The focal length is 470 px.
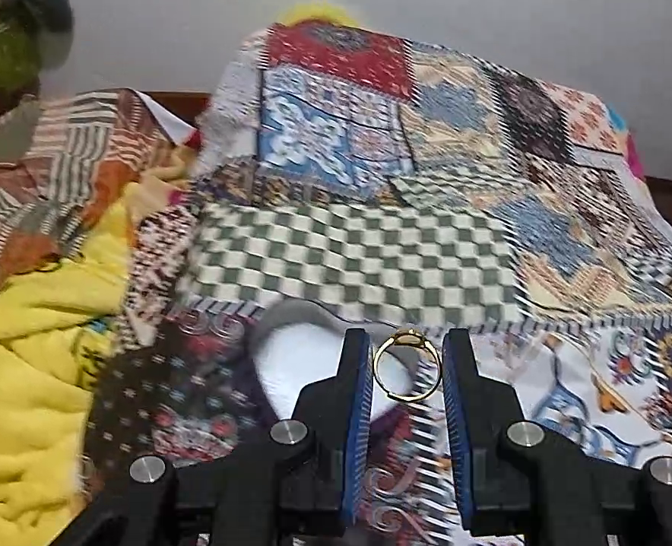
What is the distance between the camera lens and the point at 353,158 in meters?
0.59

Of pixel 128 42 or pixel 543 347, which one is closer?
pixel 543 347

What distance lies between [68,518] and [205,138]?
0.48 metres

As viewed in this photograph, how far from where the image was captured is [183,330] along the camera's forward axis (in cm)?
29.9

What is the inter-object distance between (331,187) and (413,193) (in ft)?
0.32

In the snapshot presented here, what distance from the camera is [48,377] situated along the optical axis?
32.0 centimetres

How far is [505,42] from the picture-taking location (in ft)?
4.42

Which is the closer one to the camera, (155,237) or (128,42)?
(155,237)

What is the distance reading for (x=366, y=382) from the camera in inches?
4.06

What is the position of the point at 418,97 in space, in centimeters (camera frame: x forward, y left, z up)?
(69.0, -12.5, 27.5)

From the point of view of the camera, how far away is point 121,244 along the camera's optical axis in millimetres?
505

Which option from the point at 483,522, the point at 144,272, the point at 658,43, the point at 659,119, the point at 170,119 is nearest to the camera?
the point at 483,522

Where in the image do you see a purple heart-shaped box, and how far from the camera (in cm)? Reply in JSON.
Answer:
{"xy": [295, 365], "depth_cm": 27.4}

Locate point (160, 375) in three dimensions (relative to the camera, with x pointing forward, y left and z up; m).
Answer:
(0.281, 0.114, -0.066)

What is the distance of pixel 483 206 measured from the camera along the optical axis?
1.487ft

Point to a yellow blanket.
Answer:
(21,392)

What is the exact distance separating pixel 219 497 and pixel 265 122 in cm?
52.7

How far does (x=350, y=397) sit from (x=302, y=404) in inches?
0.40

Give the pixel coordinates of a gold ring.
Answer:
(405, 370)

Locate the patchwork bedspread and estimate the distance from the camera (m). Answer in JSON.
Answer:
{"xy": [378, 262], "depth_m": 0.356}

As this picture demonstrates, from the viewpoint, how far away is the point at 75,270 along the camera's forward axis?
39.8cm
